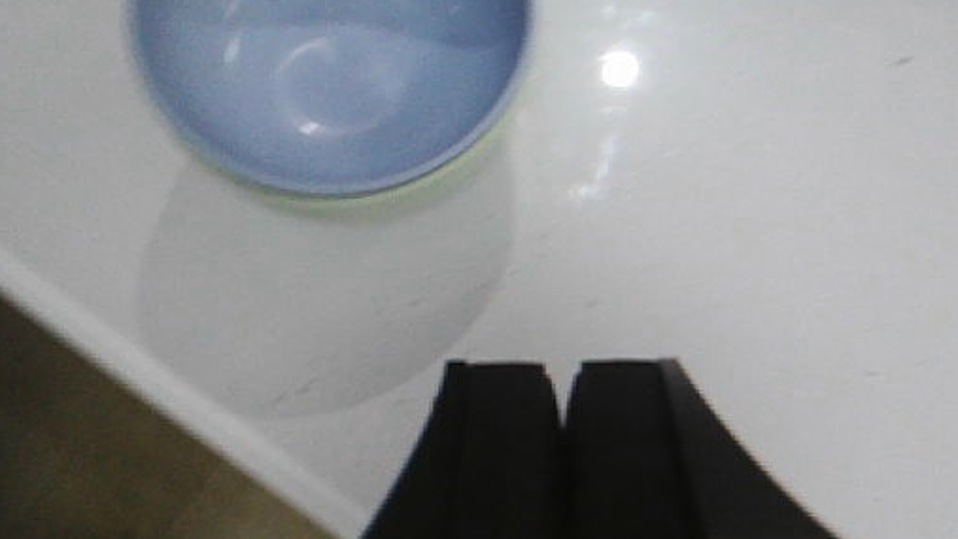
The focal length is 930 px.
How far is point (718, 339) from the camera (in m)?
0.343
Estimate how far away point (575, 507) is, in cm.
9.1
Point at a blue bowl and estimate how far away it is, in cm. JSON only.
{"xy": [331, 2], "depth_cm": 37.1}
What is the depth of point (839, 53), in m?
0.398
